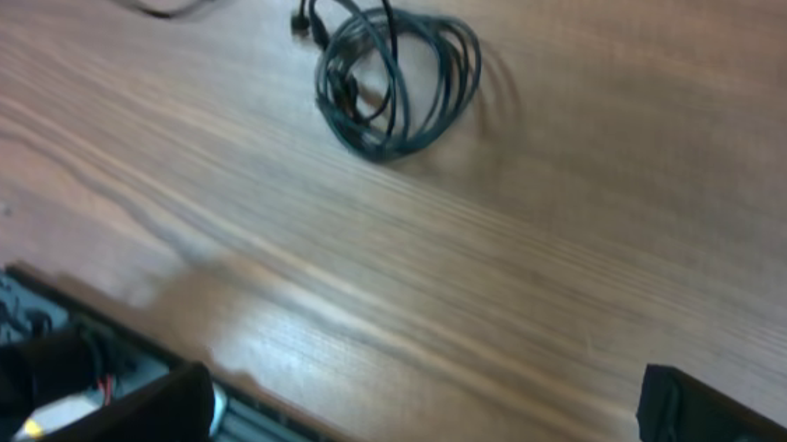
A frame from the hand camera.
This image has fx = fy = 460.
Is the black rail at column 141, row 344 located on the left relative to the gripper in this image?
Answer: yes
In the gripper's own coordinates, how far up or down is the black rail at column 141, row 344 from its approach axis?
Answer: down by 8.0 in
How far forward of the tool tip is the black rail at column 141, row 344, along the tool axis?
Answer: approx. 9.9 in
